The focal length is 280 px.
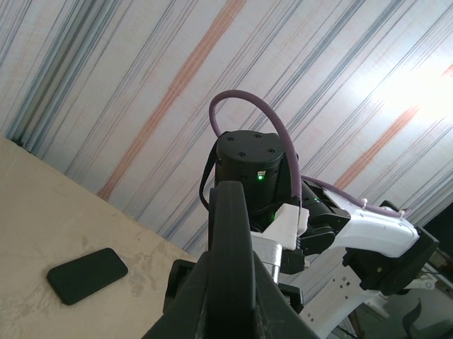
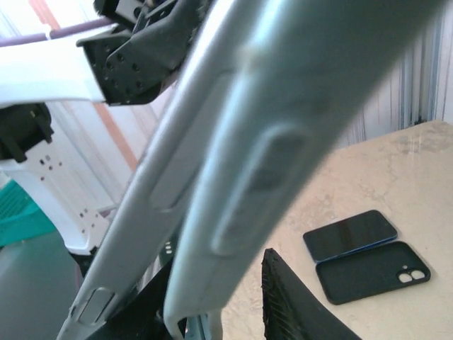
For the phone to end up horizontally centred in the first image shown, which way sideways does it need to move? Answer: right
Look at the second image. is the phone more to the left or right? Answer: right
